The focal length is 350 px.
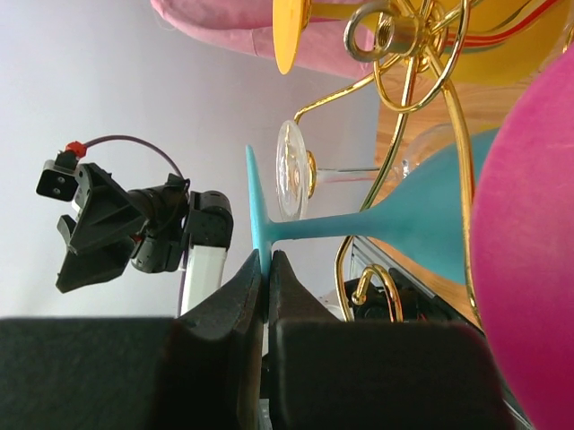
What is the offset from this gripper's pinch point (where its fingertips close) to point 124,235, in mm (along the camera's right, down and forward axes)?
(-166, 5, 224)

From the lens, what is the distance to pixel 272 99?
31.98 inches

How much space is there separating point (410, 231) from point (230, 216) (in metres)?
0.40

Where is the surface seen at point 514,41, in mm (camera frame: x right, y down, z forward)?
(152, -113, 229)

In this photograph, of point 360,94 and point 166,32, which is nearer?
point 166,32

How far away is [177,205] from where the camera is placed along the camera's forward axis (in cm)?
49.3

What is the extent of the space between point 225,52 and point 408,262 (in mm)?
596

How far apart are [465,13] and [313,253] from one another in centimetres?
86.9

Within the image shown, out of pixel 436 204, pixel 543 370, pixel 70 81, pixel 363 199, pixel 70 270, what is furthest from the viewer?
pixel 363 199

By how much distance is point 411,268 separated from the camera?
2.315ft

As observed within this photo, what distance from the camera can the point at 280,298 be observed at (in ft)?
0.30

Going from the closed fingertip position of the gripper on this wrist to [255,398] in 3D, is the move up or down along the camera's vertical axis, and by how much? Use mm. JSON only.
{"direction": "down", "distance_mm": 29}

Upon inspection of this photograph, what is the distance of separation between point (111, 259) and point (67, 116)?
48.7 cm

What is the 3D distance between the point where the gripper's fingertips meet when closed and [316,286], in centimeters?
86.9

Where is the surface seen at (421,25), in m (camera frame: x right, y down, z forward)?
(0.049, -0.067, 0.123)

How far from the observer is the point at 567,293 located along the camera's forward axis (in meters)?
0.06

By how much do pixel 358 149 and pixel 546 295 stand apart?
2.808 feet

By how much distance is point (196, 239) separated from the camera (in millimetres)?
506

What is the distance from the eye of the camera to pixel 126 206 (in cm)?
38.9

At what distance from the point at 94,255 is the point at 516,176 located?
415 millimetres

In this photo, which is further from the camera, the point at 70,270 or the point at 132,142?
the point at 132,142

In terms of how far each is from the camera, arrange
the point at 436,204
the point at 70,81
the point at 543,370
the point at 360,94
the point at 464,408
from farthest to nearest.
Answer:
the point at 360,94 → the point at 70,81 → the point at 436,204 → the point at 543,370 → the point at 464,408

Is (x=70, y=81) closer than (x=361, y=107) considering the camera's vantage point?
Yes

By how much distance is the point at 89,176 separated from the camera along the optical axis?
385mm

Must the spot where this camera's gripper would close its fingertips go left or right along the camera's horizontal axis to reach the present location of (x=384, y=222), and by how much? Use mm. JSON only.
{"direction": "right", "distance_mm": 48}

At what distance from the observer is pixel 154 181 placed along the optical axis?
81.1 cm

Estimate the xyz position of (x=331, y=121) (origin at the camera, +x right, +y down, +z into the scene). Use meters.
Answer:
(0.115, -0.224, 0.854)
